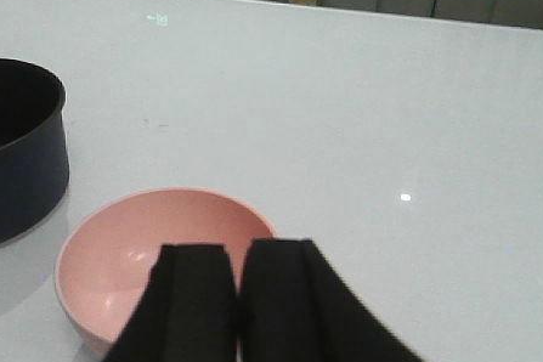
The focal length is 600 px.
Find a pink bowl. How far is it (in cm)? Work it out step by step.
Location: (109, 253)
Opposite edges: (61, 301), (244, 206)
Apparent span = √((244 − 61)² + (301 − 206)²) = 206 px
Actual span ≈ 13.3 cm
Depth = focal length × actual span ÷ apparent span = 600 × 13.3 ÷ 206 = 38.7 cm
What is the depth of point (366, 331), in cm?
8.8
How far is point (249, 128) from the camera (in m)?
0.596
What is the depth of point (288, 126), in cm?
59.9
